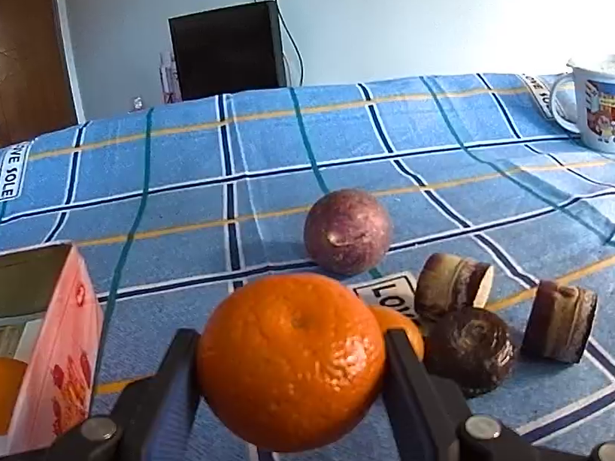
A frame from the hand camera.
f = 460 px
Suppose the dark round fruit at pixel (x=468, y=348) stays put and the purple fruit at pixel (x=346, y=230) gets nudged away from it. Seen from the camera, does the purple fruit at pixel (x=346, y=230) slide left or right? Left.
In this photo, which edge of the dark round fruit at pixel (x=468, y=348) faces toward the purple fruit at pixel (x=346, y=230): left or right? Left.
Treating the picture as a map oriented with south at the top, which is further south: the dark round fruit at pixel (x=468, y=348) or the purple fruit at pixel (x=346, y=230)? The purple fruit.
